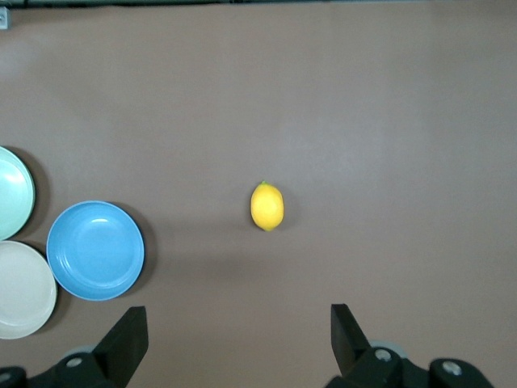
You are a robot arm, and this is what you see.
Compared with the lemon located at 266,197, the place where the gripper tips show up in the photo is lower.
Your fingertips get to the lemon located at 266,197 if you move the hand 26 mm right, 10 mm up and 399 mm forward.
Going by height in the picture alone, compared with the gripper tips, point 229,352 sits lower.
